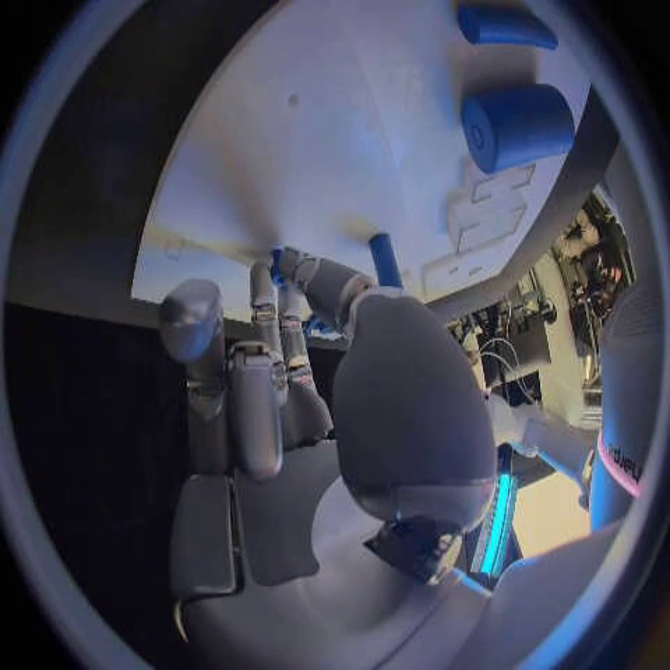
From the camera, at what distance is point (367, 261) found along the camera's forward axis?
177mm

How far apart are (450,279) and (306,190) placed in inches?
9.72

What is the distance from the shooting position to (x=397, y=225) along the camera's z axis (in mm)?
137

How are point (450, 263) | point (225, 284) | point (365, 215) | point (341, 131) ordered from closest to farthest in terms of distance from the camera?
point (341, 131) < point (365, 215) < point (225, 284) < point (450, 263)

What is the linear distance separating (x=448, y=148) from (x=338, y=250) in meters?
0.104

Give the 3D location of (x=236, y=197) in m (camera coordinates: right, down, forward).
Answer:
(-0.053, -0.062, 0.088)

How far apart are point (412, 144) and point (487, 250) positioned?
0.190 m

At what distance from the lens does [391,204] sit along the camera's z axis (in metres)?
0.116

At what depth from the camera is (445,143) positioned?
0.243ft

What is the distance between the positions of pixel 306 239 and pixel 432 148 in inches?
3.88

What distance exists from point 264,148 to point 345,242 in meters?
0.089

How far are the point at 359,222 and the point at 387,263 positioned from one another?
0.032 metres

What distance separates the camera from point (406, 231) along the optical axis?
0.473 ft

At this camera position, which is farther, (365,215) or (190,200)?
(365,215)

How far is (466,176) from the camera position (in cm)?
9.4

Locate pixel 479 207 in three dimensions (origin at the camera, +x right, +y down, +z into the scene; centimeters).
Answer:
(11.8, -8.0, 10.8)

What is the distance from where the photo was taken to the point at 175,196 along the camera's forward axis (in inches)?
2.76

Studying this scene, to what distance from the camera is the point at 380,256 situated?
129 millimetres

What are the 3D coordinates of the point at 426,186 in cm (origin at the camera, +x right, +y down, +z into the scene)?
(6.6, -8.1, 10.3)

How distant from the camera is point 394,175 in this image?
9.5cm

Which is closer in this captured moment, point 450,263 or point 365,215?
point 365,215

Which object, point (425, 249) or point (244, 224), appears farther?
point (425, 249)

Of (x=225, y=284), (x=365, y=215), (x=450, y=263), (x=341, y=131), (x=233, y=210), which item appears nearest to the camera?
(x=341, y=131)
